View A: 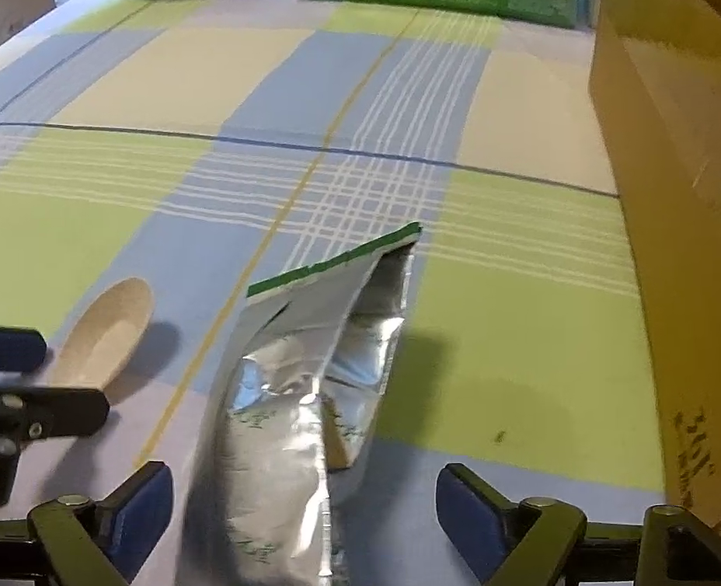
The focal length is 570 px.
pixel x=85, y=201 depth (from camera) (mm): 299
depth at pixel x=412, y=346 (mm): 226
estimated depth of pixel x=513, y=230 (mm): 275
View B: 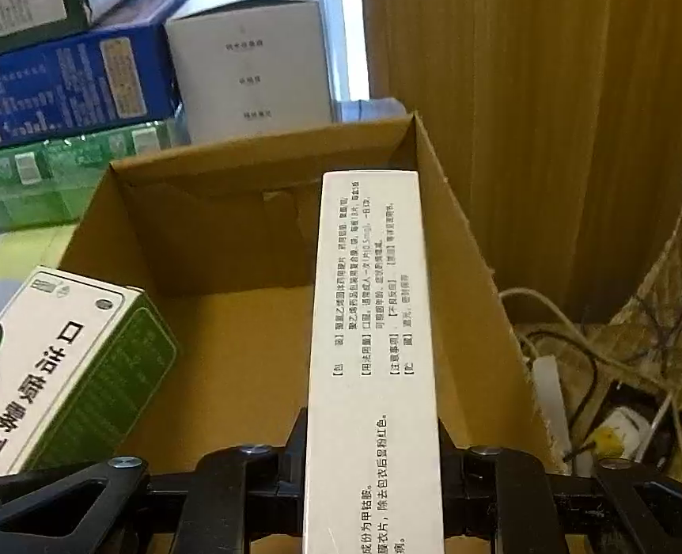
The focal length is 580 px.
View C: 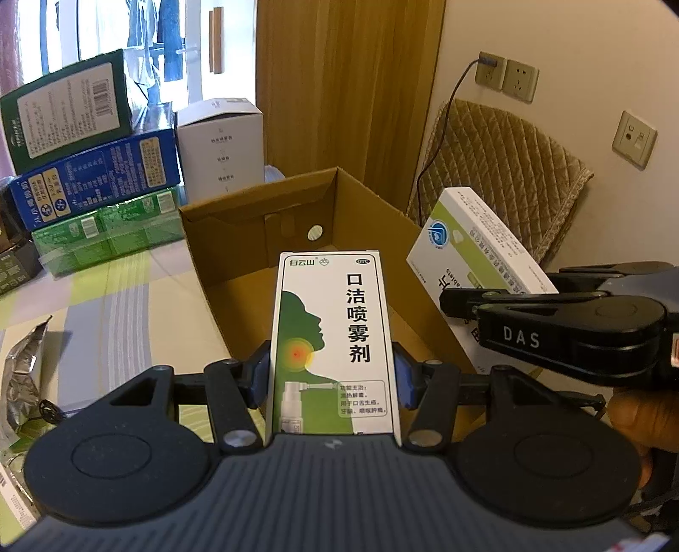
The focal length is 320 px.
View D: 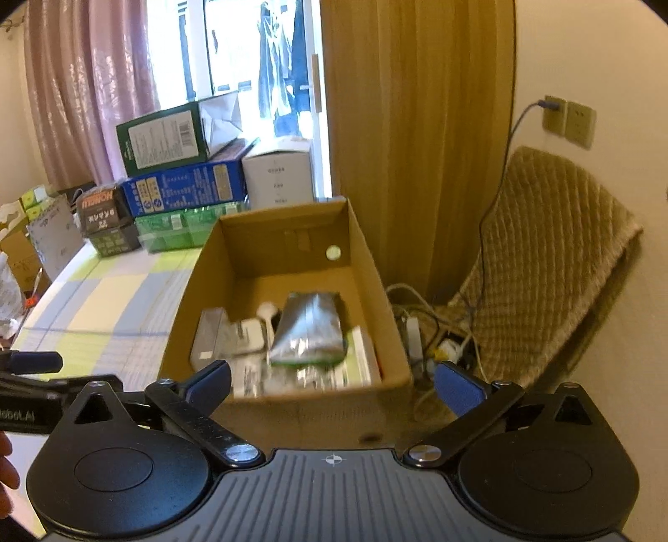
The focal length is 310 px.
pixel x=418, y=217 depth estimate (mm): 841
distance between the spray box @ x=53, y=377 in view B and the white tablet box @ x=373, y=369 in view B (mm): 98
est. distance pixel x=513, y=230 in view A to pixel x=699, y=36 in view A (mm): 132
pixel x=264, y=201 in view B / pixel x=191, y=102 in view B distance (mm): 161
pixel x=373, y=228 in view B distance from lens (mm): 124
